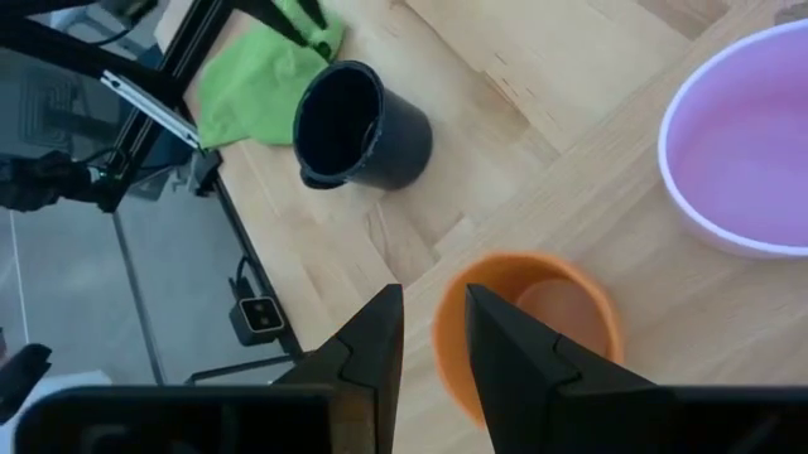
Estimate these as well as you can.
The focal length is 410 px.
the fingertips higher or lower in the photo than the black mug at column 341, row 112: lower
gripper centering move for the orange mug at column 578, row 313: right by 9.9 cm / down by 8.2 cm
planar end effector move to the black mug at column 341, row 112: left by 6.6 cm / up by 2.5 cm
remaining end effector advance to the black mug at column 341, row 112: 29.1 cm
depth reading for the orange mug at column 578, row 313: 25.3 cm
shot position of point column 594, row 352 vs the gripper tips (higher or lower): lower
